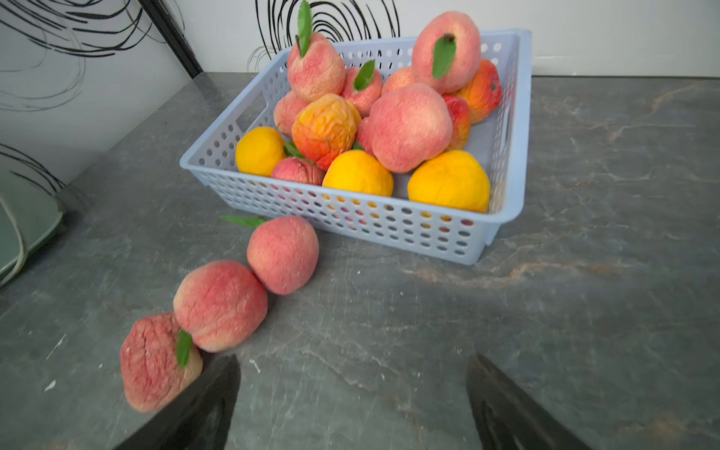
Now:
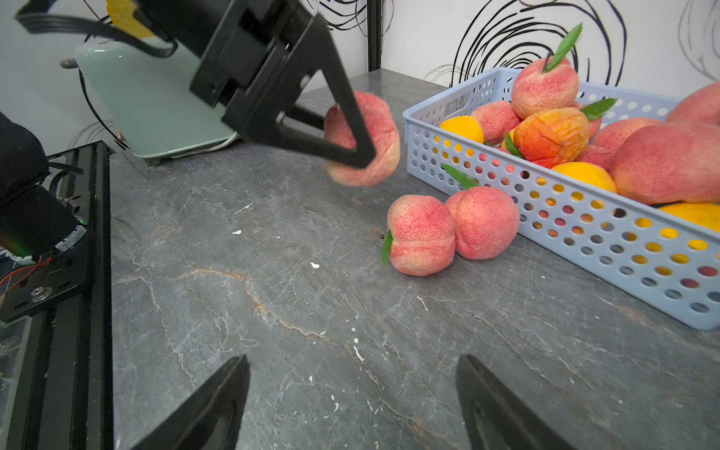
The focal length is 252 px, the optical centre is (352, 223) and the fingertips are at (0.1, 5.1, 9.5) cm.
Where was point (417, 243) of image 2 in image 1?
[206, 328]
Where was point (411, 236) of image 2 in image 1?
[194, 327]
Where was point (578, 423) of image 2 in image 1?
[388, 419]
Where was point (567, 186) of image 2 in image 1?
[329, 194]
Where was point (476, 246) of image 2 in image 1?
[281, 286]
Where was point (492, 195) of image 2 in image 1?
[271, 233]
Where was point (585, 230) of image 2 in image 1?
[366, 221]
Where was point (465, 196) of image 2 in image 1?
[251, 243]
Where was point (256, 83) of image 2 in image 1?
out of view
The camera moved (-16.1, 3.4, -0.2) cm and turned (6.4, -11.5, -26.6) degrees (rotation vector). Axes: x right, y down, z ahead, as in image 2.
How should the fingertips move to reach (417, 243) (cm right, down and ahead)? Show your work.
Same point in image 1: (206, 328)
Lens distortion: small
Corrected for the turn = (206, 328) rotated by (-6.4, 11.5, 26.6) degrees = (228, 287)
Parallax in x = 228 - 417 = -189 px
Pixels from centre = 228 - 352 = -124 px
Depth = (focal length * move right - pixels from centre * move ahead) / parallax = (252 * (-16.1) - (-124) * (-0.2)) / (-189) = (-4057.2 - 24.8) / (-189) = -4082 / (-189) = 21.6 cm
Right of the camera ≈ 5.6 cm
Down from the camera ≈ 1.5 cm
Offset = (right, down, depth) - fingertips = (5.6, 1.5, 21.6) - (0.1, 5.1, 9.5) = (5.5, -3.6, 12.1) cm
Is that point where the fingertips would close? no
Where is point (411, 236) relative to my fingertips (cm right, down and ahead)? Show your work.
Same point in image 1: (194, 327)
Lens distortion: small
Corrected for the turn = (194, 327) rotated by (-6.4, 11.5, 26.6) degrees = (220, 281)
Parallax in x = 220 - 411 = -191 px
Pixels from centre = 220 - 352 = -132 px
Depth = (focal length * move right - pixels from centre * move ahead) / parallax = (252 * (-16.1) - (-132) * (-0.2)) / (-191) = (-4057.2 - 26.4) / (-191) = -4083.6 / (-191) = 21.4 cm
Right of the camera = (x - centre x) * depth / focal length = (411 - 352) * 21.4 / 252 = 5.0 cm
Down from the camera = (y - centre y) * depth / focal length = (236 - 223) * 21.4 / 252 = 1.1 cm
Offset = (right, down, depth) - fingertips = (5.0, 1.1, 21.4) - (0.1, 5.1, 9.5) = (4.9, -4.0, 11.9) cm
Is that point where the fingertips would close? no
